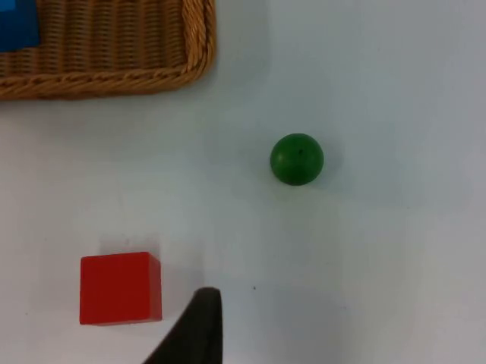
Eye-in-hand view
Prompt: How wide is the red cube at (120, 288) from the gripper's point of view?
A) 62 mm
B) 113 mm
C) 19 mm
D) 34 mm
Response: A)

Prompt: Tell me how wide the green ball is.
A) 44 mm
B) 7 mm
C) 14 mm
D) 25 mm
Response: A)

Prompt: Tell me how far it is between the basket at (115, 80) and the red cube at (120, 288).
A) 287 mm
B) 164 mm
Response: B)

